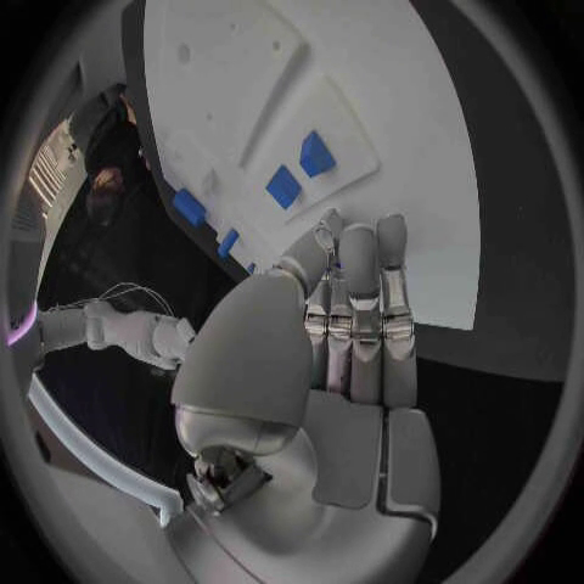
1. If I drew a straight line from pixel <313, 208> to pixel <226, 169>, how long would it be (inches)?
~4 inches
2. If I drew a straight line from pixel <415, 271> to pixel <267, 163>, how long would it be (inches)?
~6 inches
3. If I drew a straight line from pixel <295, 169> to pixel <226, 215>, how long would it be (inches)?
~7 inches
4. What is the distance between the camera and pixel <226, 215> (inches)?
~10 inches
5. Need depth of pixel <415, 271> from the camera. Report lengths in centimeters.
~12 centimeters
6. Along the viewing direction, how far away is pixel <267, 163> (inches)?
~5 inches
